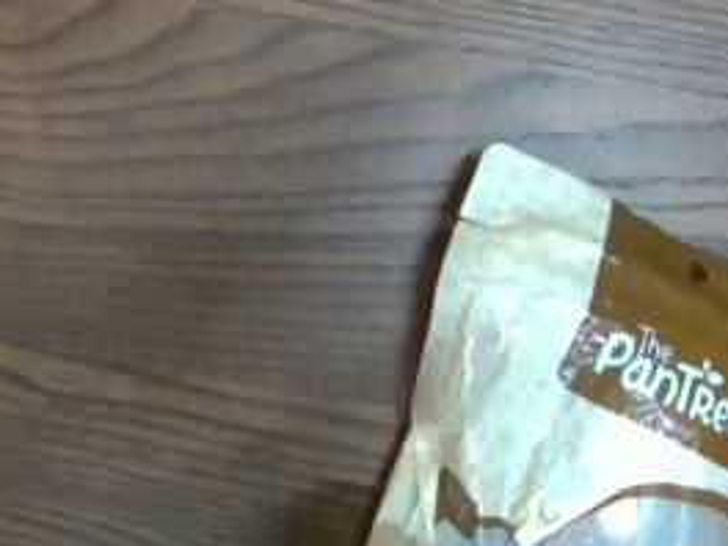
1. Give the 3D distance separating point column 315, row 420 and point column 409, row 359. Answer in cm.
I'd say 3.7 centimetres.
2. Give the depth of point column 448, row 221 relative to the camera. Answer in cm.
About 29.6 centimetres from the camera.
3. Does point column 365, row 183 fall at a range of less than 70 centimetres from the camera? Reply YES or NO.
YES
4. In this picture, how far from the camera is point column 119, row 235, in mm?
It's about 298 millimetres away.
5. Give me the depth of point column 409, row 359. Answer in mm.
Roughly 297 millimetres.
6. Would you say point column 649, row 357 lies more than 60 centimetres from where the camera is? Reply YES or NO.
NO
